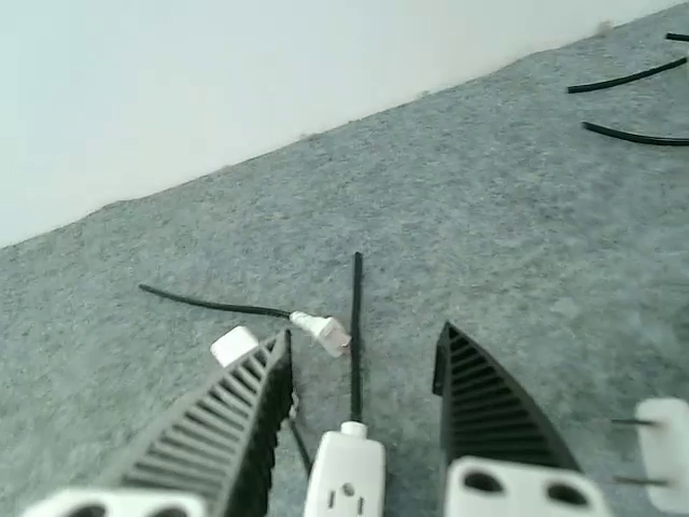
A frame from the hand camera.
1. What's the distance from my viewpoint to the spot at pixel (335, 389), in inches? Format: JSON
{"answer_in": 10.2}
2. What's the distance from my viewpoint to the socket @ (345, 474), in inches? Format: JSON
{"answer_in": 7.9}
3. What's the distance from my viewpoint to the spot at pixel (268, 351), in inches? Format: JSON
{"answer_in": 4.3}
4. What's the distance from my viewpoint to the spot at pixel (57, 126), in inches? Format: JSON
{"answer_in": 15.3}
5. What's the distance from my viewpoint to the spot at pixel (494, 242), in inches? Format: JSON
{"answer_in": 12.0}
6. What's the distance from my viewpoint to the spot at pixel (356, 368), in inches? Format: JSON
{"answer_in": 10.3}
